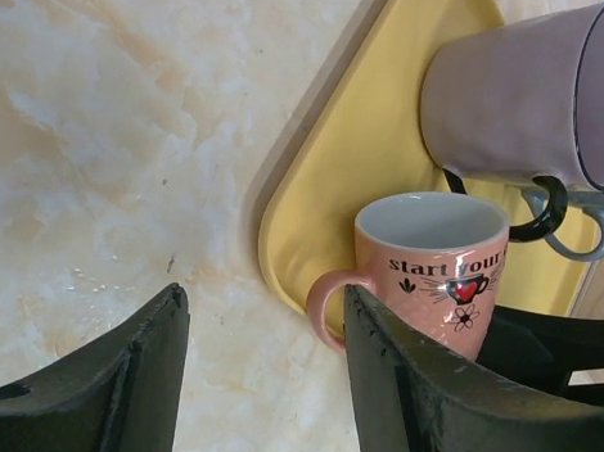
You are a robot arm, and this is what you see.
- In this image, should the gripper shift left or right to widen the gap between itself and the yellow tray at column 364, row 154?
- left
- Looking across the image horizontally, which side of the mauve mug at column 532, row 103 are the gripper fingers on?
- left
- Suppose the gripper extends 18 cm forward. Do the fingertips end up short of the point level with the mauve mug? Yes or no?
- no
